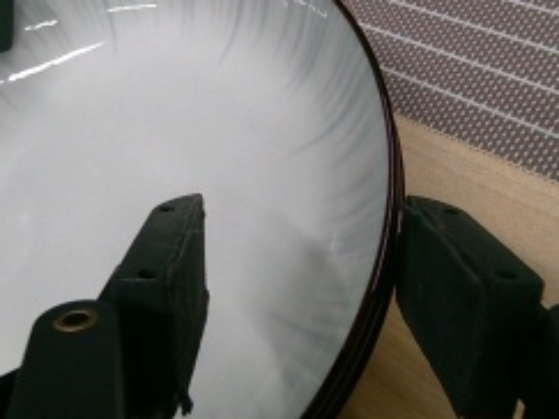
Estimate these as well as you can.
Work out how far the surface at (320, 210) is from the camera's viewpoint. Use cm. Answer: 12.5 cm
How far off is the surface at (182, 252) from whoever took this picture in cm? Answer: 8.0 cm
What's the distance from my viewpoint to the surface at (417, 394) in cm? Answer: 12.9 cm
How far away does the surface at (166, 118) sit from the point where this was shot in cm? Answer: 17.2 cm
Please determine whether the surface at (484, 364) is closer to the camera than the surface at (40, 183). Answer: yes
